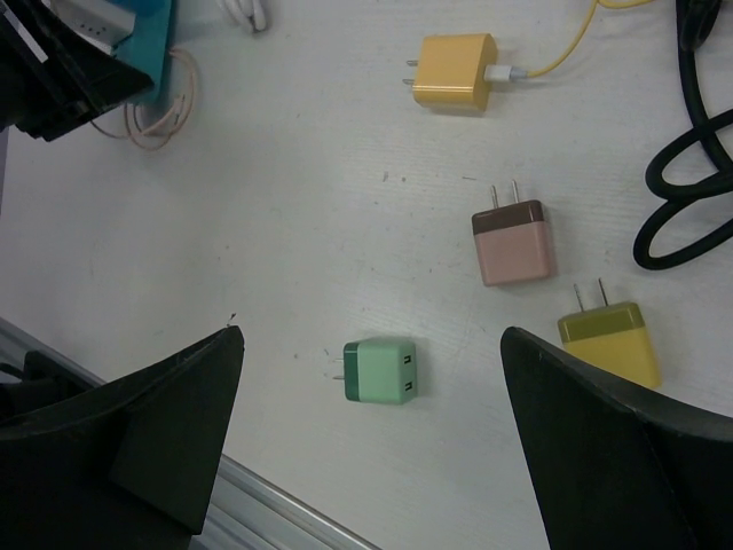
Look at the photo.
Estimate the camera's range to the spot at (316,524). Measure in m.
0.356
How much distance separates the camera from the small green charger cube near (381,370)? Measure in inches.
11.7
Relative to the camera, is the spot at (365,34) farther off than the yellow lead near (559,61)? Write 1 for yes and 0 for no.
1
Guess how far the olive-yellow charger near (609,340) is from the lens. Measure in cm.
23.1
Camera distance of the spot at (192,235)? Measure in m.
0.435
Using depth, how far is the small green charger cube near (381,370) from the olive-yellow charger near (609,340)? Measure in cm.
13.8
